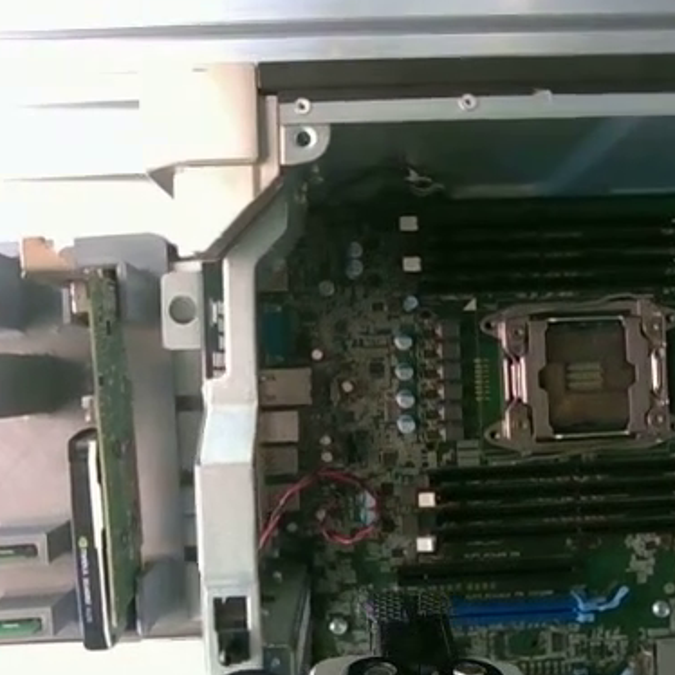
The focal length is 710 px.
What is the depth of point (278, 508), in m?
0.34
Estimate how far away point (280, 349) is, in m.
0.35
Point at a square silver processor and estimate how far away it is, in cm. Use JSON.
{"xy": [583, 363], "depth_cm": 36.0}
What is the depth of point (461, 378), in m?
0.36
